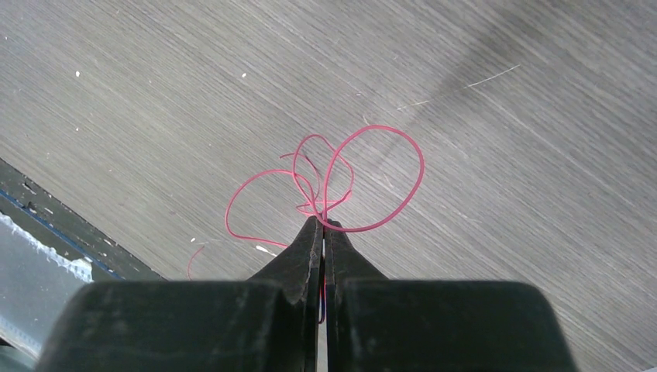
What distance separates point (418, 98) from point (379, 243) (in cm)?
12.2

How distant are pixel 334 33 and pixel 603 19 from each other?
14.3 cm

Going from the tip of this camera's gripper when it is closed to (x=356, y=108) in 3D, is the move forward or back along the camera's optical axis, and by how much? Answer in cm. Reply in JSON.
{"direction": "forward", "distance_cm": 8.1}

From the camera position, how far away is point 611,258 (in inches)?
8.66

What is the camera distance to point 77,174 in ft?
1.210

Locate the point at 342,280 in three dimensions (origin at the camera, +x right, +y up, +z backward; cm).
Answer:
(0.3, -2.2, -7.9)

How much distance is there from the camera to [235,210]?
1.028ft

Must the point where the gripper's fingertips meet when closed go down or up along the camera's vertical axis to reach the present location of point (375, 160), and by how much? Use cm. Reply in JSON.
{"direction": "up", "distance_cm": 3.7}

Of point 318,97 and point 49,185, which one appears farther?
point 49,185

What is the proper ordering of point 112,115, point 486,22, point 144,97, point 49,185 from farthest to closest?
point 49,185, point 112,115, point 144,97, point 486,22

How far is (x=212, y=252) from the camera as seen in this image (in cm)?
35.3

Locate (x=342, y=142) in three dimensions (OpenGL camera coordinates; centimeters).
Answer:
(0.9, 3.2, -24.5)

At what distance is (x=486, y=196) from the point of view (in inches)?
8.98

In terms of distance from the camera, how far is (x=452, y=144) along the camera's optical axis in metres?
0.220

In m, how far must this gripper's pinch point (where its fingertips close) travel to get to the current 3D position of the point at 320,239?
0.035

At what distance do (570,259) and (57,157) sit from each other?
49.3 centimetres

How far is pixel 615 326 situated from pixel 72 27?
485 millimetres

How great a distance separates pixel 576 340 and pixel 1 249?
29.47 inches

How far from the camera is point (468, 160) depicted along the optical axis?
221 mm

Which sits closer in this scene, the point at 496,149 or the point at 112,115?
the point at 496,149

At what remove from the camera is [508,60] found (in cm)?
18.8

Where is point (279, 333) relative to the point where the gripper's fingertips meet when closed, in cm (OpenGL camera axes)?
(-0.4, -0.2, 10.6)

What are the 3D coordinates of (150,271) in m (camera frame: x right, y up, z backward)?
(-0.223, -0.105, -0.413)

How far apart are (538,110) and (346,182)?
0.439ft

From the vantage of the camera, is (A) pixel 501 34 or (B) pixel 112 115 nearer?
(A) pixel 501 34

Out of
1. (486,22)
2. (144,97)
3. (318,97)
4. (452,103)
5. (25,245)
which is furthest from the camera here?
(25,245)

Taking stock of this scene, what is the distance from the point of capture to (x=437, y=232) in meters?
0.254
